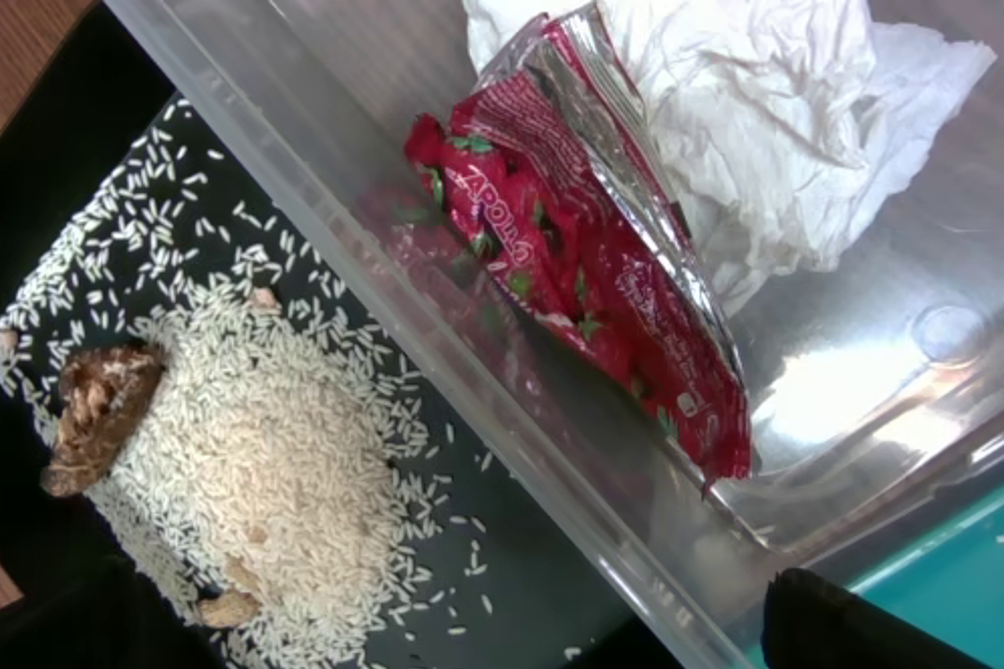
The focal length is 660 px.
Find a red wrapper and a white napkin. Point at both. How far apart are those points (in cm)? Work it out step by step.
Red wrapper: at (515, 172), depth ≈ 17.8 cm
White napkin: at (801, 93), depth ≈ 15.9 cm
Difference across the image ≈ 7.0 cm
Depth difference = 17.8 - 15.9 = 1.9 cm
Distance = sqrt(difference across the image^2 + depth difference^2) = sqrt(7.0^2 + 1.9^2) = 7.3 cm
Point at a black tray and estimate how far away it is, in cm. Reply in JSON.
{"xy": [101, 91], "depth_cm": 22.3}
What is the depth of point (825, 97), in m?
0.16
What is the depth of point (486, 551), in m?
0.23
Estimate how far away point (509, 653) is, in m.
0.23
